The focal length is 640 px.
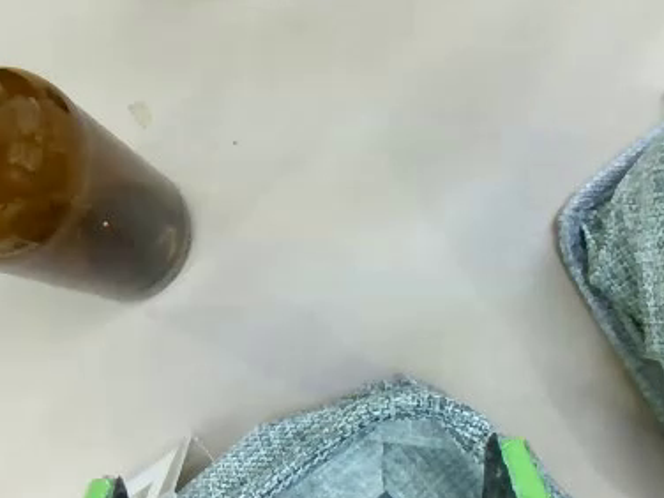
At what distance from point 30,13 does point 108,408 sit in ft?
0.645

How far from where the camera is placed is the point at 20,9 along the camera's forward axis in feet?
0.922

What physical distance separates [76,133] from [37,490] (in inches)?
6.56

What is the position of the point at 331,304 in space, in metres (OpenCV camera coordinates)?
(0.000, 0.021, 0.244)

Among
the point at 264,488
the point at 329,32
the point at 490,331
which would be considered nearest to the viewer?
the point at 264,488

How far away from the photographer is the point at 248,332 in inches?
9.62

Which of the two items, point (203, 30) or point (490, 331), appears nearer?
point (490, 331)

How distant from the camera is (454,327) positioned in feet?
0.785

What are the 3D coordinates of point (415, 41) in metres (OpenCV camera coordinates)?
(0.036, -0.088, 0.261)

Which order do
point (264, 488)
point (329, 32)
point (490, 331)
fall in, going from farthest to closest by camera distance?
point (329, 32) > point (490, 331) > point (264, 488)

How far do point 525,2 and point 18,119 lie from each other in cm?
21.6

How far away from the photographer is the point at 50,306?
0.252m

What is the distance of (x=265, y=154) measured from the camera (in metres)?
0.257

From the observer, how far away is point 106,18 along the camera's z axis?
0.275 m

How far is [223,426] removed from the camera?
0.239 metres

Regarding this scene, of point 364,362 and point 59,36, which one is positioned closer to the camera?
point 364,362

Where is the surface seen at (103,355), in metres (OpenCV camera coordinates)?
(-0.093, 0.043, 0.247)

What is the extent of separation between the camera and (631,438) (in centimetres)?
22.6

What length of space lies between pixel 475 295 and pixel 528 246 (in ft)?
0.095

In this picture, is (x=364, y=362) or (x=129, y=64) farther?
(x=129, y=64)

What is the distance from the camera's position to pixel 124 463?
238 mm

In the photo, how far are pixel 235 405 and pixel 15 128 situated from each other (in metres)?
0.141

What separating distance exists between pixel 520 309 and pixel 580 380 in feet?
0.120
